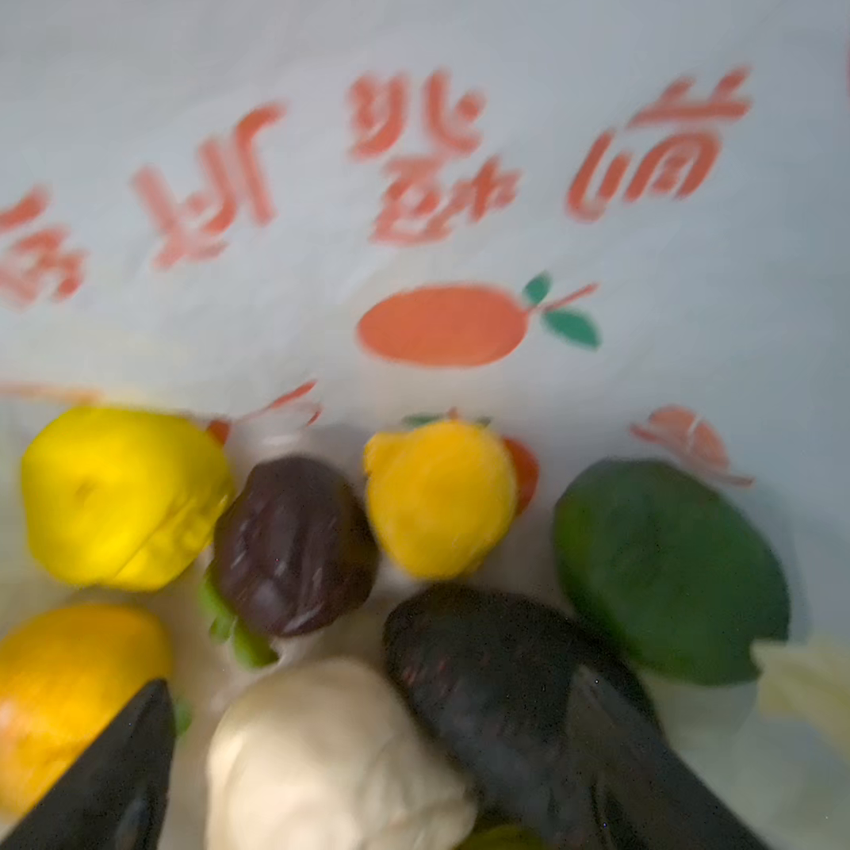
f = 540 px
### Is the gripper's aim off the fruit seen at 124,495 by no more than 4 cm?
nope

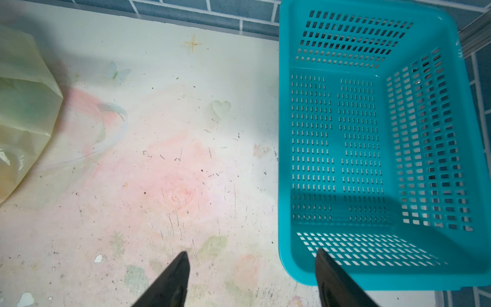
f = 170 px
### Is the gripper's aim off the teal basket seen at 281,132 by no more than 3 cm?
nope

